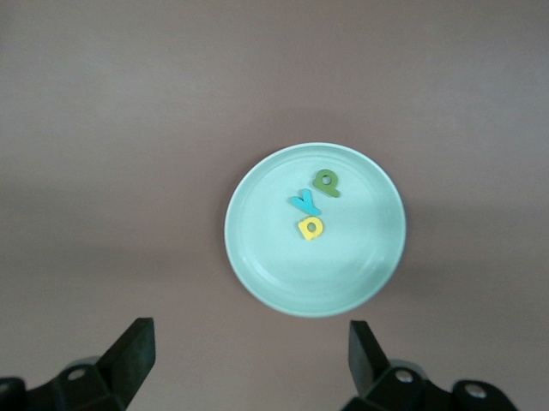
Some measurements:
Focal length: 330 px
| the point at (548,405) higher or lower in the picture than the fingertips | lower |
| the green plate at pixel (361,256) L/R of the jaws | right |
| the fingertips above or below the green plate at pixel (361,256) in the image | below |
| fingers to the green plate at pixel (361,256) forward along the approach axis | 0.23m |
